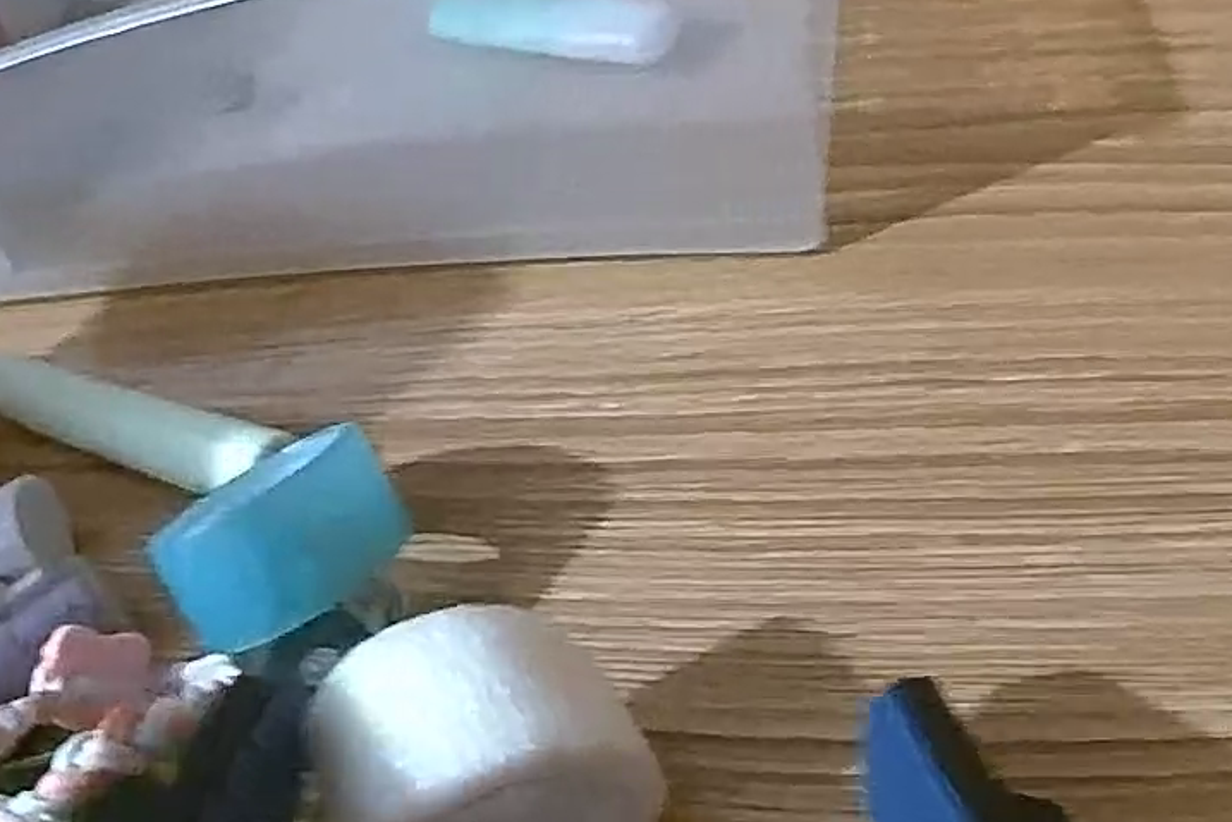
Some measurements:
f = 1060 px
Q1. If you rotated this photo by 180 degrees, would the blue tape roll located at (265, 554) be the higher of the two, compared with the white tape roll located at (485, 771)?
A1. no

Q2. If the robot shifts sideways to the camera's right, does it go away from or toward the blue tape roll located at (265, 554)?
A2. away from

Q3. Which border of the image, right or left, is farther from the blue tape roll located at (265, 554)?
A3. right

